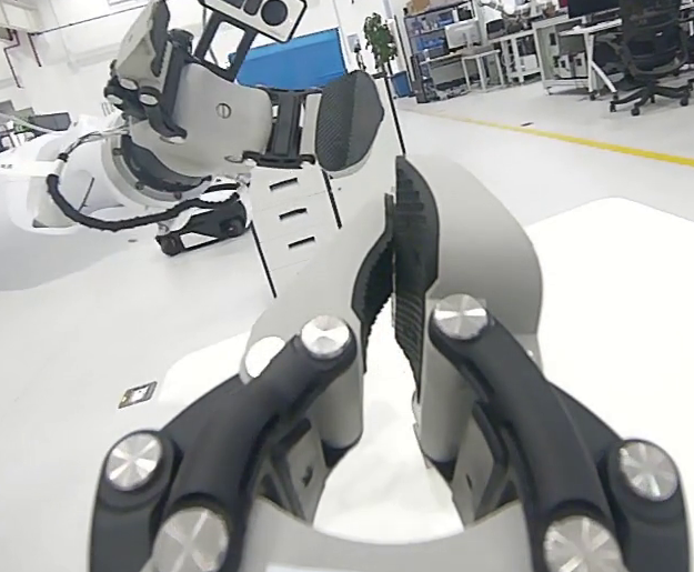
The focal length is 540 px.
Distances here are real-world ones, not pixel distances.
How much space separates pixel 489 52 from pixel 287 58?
4.43 metres

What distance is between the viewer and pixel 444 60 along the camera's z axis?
6009mm

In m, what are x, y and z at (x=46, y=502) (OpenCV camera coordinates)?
(-0.934, 0.675, 1.750)

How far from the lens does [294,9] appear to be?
1.093 ft

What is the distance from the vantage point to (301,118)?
291 mm

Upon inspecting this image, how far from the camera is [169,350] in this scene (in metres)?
2.50

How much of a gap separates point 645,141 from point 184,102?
141.36 inches

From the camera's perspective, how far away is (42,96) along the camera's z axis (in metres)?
5.79

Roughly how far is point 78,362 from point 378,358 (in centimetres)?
259.7

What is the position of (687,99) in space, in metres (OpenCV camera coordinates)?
(2.644, -1.407, 3.726)

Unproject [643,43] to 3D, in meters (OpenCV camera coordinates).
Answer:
(2.417, -1.925, 3.861)

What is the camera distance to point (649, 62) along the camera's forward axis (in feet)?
12.49

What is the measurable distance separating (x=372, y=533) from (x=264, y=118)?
0.856 ft

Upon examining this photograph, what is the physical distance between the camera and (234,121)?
287 mm

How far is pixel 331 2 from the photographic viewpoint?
6050 millimetres

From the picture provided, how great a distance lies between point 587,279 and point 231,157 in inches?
14.97

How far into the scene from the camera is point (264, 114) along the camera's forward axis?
0.29 meters

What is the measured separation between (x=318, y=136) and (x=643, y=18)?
14.928 ft
